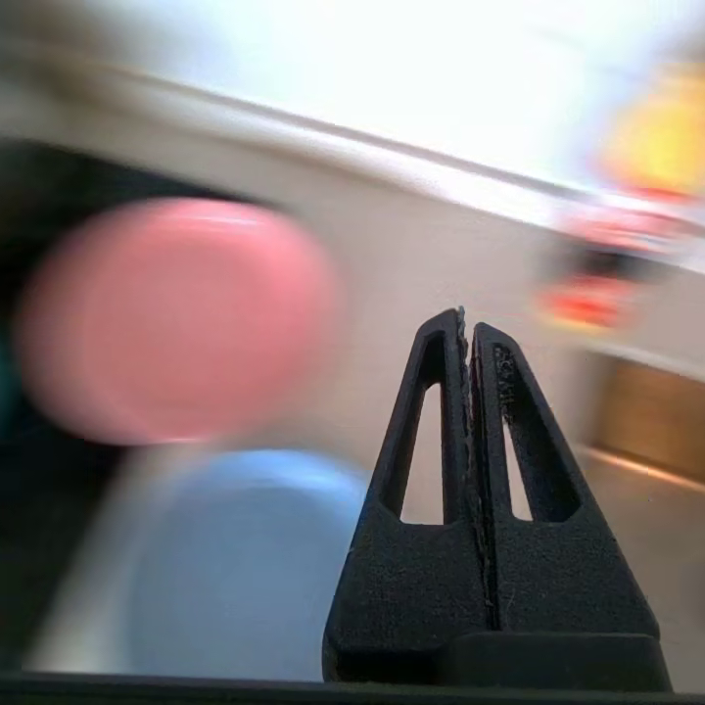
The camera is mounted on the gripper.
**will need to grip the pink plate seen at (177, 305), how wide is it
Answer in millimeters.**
245 mm.

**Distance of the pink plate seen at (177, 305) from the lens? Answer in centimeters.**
51.6 cm.

